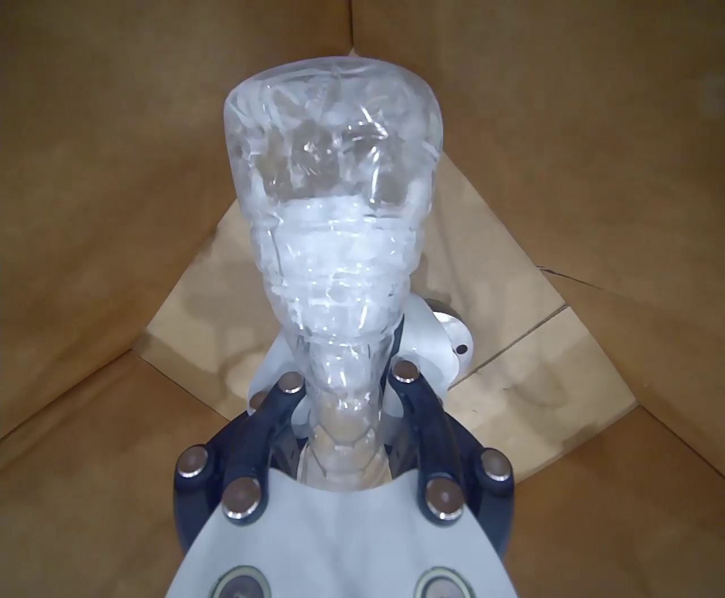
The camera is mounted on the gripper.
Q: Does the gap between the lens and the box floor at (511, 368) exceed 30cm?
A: no
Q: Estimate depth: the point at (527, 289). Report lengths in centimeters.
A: 16.1
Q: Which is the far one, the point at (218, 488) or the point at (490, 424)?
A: point at (490, 424)
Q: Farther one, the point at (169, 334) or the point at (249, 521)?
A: point at (169, 334)
